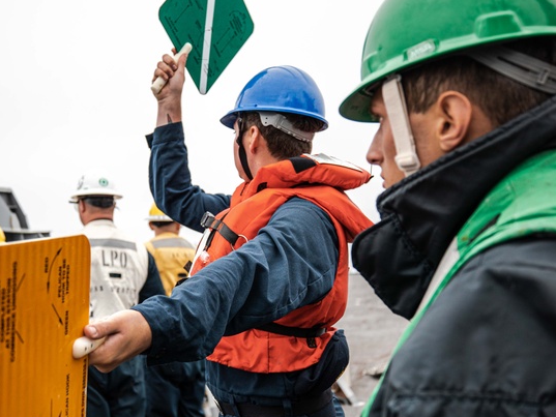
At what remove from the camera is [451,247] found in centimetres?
126

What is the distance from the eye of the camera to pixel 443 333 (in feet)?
3.22

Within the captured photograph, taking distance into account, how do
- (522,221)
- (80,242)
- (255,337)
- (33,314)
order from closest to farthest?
(522,221) → (33,314) → (80,242) → (255,337)

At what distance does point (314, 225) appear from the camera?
231 cm

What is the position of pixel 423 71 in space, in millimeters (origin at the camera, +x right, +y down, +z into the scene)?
(292, -275, 1366)

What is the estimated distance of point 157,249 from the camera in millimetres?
6910

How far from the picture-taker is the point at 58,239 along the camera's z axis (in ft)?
4.44

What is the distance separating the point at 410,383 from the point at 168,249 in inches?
240

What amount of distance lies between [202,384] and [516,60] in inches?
223

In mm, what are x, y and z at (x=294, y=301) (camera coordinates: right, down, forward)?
(49, 288, 1997)

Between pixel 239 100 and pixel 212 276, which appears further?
pixel 239 100

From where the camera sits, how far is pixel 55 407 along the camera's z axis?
1.35 metres

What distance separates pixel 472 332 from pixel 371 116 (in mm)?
1102

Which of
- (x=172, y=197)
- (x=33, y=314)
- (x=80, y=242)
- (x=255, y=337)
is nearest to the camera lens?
(x=33, y=314)

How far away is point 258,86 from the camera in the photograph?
9.65 feet

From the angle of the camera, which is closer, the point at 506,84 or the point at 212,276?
the point at 506,84

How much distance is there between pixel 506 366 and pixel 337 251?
1.57 m

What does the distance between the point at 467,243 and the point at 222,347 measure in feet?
5.33

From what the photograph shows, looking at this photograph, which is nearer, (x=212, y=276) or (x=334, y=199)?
(x=212, y=276)

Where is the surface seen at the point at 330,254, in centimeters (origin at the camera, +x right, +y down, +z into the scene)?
(19, 17, 238)

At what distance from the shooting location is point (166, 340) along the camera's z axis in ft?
5.05

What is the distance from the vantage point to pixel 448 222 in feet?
4.11

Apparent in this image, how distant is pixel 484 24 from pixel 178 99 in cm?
210
